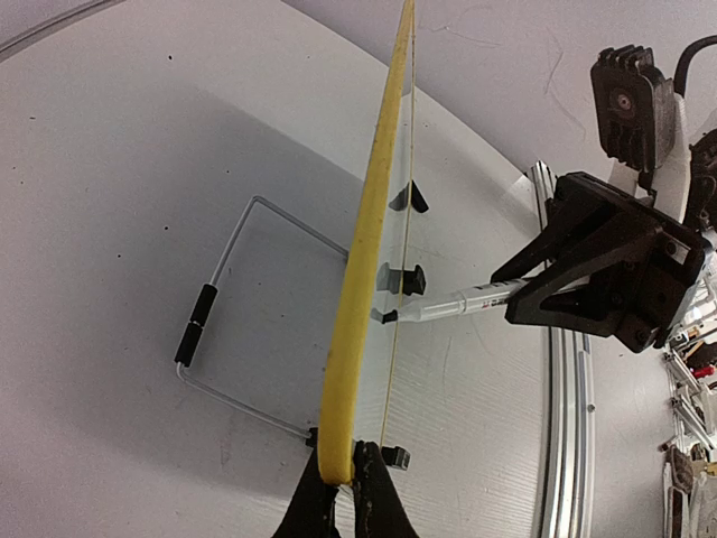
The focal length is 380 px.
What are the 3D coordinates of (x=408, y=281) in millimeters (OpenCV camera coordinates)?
(54, 18, 346)

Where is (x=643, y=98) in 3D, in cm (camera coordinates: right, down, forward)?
(12.5, -7.0, 11.8)

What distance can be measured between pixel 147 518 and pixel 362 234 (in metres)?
0.212

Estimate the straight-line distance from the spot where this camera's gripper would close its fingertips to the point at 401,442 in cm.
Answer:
20.3

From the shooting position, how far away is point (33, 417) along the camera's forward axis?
0.511 ft

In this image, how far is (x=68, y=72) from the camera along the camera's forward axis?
0.272m

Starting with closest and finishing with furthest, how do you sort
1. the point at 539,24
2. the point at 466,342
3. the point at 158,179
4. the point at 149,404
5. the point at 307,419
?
1. the point at 149,404
2. the point at 307,419
3. the point at 158,179
4. the point at 466,342
5. the point at 539,24

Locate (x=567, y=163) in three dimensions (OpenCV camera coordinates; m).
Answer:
(0.428, -0.194, 0.648)

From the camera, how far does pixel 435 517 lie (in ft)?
0.823

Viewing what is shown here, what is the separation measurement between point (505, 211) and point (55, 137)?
563 millimetres

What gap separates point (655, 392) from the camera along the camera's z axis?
56.2cm

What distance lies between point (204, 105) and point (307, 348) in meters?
0.253

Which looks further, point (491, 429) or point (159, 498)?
point (491, 429)

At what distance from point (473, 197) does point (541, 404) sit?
0.285m

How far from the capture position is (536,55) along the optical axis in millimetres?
524

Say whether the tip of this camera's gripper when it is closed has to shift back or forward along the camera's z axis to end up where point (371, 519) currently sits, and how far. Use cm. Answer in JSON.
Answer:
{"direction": "back", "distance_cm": 3.3}

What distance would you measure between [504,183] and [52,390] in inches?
25.04

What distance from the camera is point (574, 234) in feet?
0.538

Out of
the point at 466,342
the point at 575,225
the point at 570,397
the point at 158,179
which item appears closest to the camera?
the point at 575,225

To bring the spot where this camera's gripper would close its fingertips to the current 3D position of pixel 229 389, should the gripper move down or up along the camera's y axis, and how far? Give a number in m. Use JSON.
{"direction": "down", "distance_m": 0.031}

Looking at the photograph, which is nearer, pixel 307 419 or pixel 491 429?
pixel 307 419

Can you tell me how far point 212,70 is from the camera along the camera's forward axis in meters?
0.369

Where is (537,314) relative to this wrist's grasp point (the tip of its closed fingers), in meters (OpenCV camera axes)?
(0.084, -0.029, 0.062)

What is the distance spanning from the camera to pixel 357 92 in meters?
0.487

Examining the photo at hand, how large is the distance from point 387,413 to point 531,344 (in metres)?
0.235

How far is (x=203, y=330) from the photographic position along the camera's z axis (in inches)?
9.46

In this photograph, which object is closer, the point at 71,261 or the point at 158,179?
the point at 71,261
